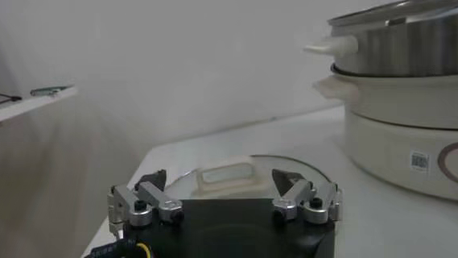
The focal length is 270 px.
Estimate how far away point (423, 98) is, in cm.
27.3
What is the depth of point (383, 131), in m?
0.323
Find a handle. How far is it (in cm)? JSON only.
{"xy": [338, 47], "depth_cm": 33.1}
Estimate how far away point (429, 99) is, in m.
0.270
